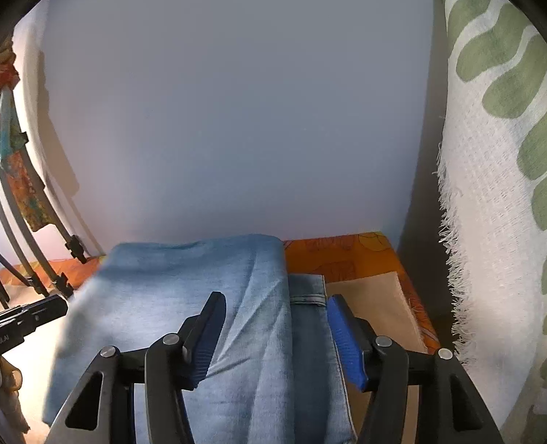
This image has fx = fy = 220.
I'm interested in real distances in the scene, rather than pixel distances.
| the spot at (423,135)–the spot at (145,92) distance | 28.1 cm |
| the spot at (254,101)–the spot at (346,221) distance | 16.8 cm |
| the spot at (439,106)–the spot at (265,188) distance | 21.4 cm |
